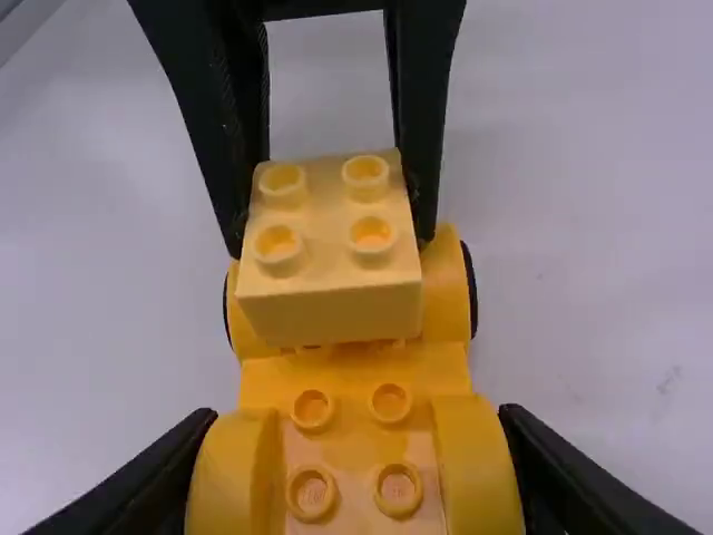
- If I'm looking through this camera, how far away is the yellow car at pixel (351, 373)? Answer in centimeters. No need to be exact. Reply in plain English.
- The distance between the lens and the yellow car at pixel (351, 373) is 10 centimeters.
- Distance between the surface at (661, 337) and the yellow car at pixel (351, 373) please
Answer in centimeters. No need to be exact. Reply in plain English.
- From the surface at (661, 337) to the yellow car at pixel (351, 373) it is 8 centimeters.
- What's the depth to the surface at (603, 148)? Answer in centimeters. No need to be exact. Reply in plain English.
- Seen from the camera, the surface at (603, 148) lies at a depth of 16 centimeters.
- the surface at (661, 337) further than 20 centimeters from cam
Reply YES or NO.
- NO
